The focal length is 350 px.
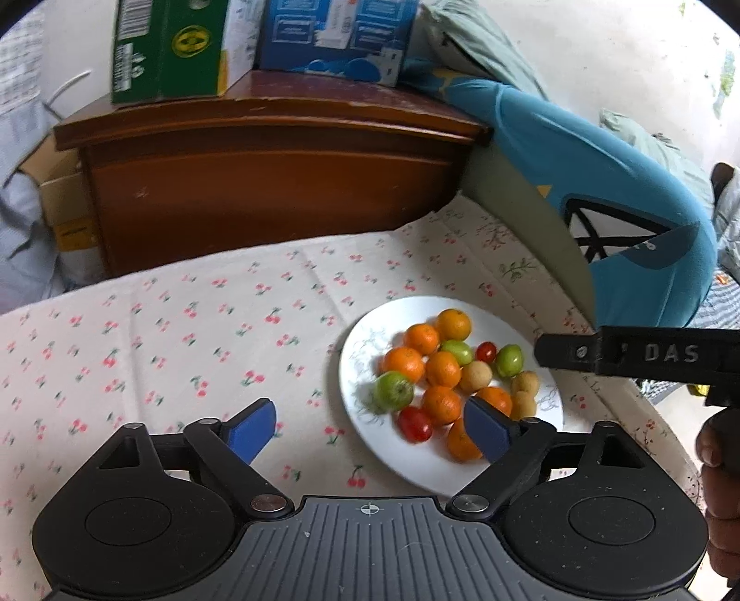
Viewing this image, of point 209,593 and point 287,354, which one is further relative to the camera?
point 287,354

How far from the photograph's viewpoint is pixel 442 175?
409 millimetres

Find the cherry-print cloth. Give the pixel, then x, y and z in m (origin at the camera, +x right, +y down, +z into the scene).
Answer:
[185, 324], at (-0.164, 0.004, 0.274)

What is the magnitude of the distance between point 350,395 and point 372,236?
22.7 cm

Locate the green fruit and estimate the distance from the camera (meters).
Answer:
[393,392], 0.237 meters

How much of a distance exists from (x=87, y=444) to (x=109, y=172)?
26.7 centimetres

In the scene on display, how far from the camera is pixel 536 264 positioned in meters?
0.325

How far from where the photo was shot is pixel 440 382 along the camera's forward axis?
10.60 inches

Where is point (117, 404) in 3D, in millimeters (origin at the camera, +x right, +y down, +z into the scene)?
(-195, 66, 208)

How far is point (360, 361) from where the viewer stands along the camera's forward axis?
0.914 feet

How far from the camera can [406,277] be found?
15.32 inches

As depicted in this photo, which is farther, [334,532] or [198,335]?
[198,335]

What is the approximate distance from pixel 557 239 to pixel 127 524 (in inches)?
14.43

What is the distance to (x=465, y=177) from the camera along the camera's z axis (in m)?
0.424

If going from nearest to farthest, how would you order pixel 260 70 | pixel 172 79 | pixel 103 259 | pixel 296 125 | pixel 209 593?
pixel 209 593
pixel 172 79
pixel 296 125
pixel 103 259
pixel 260 70

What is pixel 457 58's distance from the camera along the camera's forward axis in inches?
15.02

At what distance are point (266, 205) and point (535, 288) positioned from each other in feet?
1.005

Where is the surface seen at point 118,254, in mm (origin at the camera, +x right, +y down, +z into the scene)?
(-306, -78, 330)

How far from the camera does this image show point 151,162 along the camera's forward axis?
0.274 meters
